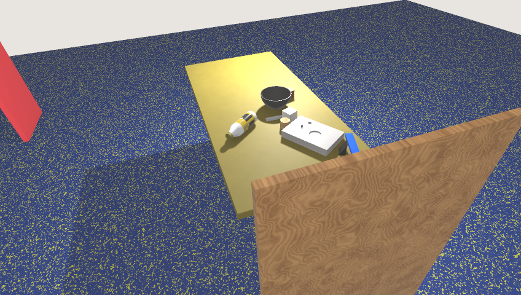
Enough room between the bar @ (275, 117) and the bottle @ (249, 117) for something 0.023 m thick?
Yes
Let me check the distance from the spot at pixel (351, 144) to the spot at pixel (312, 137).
0.148 m
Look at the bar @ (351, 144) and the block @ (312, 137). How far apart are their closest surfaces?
0.008 m
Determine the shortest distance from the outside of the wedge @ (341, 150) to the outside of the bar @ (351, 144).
0.014 m
